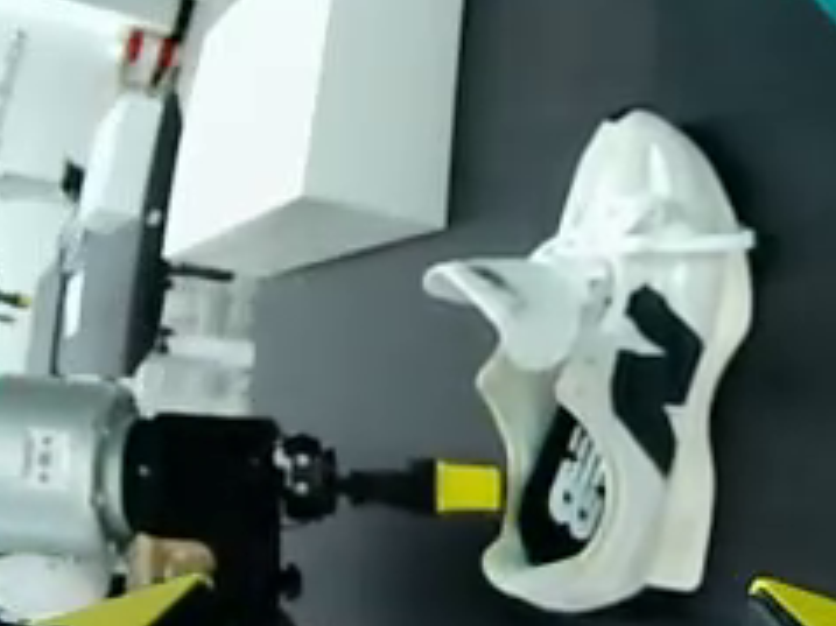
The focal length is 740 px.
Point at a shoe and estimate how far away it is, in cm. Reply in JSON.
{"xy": [624, 319], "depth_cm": 37.5}
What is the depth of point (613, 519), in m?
0.36
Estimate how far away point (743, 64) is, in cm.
42.0
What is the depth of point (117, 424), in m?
0.33
